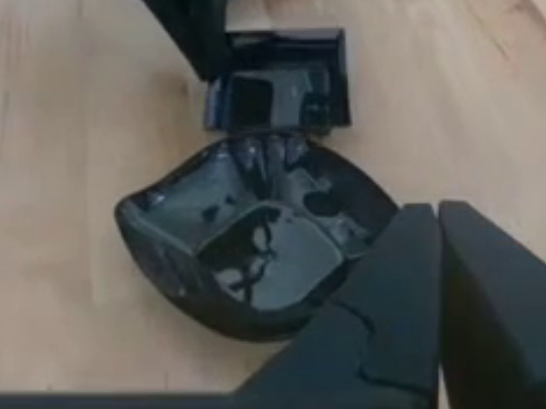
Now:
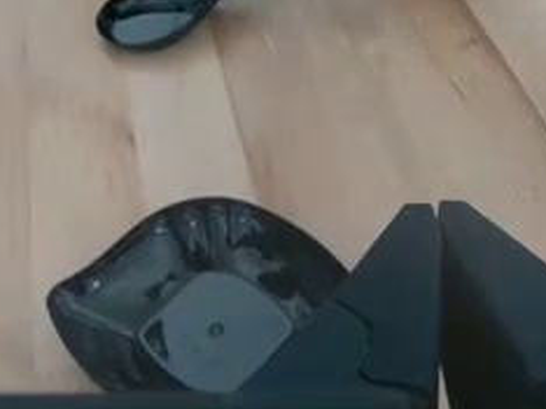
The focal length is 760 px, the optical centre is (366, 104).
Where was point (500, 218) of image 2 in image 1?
[544, 176]
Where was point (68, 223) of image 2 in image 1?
[123, 166]
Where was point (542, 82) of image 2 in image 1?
out of view
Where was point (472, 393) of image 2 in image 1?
on the gripper
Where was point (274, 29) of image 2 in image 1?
out of view
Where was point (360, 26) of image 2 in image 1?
out of view
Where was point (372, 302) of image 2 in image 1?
on the gripper
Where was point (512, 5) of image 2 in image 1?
out of view
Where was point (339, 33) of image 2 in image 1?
out of view
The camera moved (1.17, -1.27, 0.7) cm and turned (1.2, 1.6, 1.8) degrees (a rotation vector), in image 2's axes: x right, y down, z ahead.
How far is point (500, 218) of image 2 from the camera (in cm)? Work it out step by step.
Match in image 1: (544, 176)
Lens distortion: small
With the camera's turn undone = (544, 176) rotated by (-1.2, -1.6, -1.8) degrees = (525, 186)
Disparity in y = 186 - 218 = -32 px
Pixels from centre = 186 - 104 = 82 px
Depth = (focal length * move down - pixels from centre * move ahead) / disparity = (760 * (-1.27) - 82 * 0.7) / (-32) = (-965.2 - 57.4) / (-32) = -1022.6 / (-32) = 32.0 cm
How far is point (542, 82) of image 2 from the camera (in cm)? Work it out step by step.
Match in image 1: out of view, so can't triangulate
Estimated depth: about 37.5 cm
